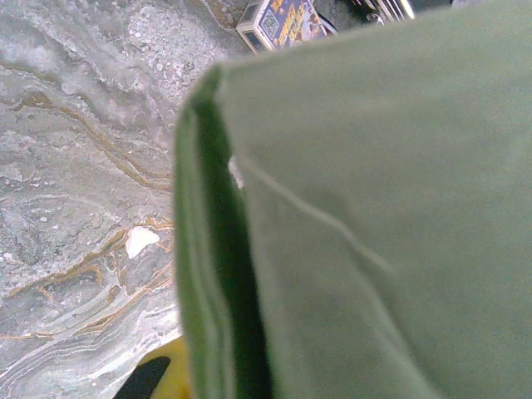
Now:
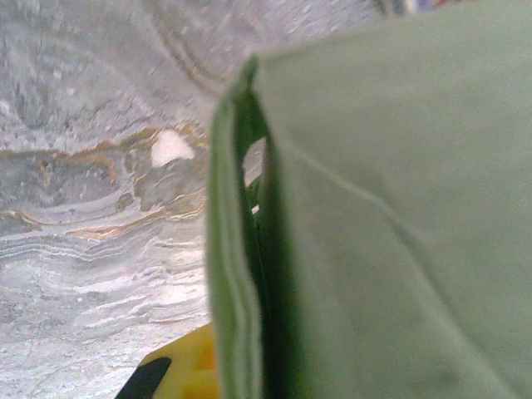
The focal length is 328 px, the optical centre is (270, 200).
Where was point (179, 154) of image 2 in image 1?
[147, 241]
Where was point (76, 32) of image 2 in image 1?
[52, 184]
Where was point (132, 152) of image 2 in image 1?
[111, 253]
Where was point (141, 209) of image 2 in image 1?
[128, 294]
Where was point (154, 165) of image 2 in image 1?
[130, 256]
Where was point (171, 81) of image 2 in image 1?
[129, 191]
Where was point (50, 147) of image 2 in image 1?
[48, 273]
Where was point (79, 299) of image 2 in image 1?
[93, 384]
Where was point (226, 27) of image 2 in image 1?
[161, 138]
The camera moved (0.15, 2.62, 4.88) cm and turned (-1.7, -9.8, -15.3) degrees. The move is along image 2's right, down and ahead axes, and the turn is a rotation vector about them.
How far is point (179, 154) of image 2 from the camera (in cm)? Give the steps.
Match in image 1: (147, 241)
Lens distortion: small
Corrected for the turn = (147, 241) rotated by (1.7, 9.8, 15.3) degrees = (203, 205)
Parallax in y = 205 - 154 = 51 px
Pixels from centre = 205 - 200 = 5 px
Depth = (focal length * move down - pixels from centre * move ahead) / parallax = (328 * 2.62 - 5 * 4.88) / 51 = (859.36 - 24.4) / 51 = 834.96 / 51 = 16.4 cm
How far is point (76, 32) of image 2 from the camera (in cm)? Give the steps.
Match in image 1: (52, 184)
Lens distortion: small
Corrected for the turn = (52, 184) rotated by (1.7, 9.8, 15.3) degrees = (136, 131)
Parallax in y = 131 - 32 = 99 px
Pixels from centre = 131 - 200 = -69 px
Depth = (focal length * move down - pixels from centre * move ahead) / parallax = (328 * 2.62 - (-69) * 4.88) / 99 = (859.36 - (-336.72)) / 99 = 1196.08 / 99 = 12.1 cm
